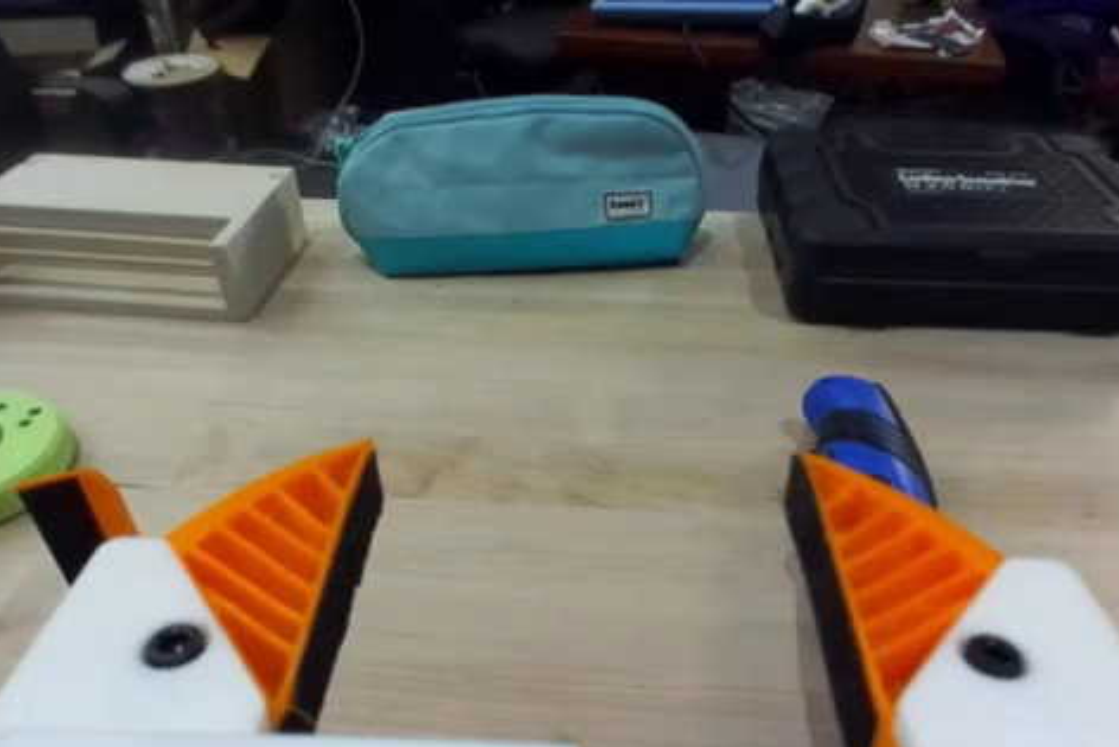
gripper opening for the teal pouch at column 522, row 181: 4.3 in
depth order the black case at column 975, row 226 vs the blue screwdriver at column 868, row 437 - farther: the black case
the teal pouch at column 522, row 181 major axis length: 9.3 in
